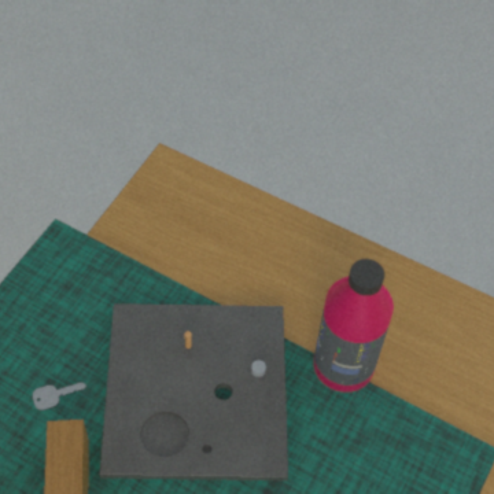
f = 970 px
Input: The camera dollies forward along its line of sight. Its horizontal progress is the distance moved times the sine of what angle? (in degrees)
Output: 34
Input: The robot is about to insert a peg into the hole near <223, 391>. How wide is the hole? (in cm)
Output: 1.8
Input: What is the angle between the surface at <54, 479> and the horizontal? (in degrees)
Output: 0
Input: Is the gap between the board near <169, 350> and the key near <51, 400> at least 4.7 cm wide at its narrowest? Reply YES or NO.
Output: NO
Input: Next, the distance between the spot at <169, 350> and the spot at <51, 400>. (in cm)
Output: 12.5
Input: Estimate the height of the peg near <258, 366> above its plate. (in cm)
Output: 0.8
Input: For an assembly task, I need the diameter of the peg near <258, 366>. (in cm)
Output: 1.4
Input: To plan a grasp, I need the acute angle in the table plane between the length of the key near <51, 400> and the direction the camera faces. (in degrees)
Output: 67
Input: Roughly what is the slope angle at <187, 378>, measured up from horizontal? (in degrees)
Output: 0
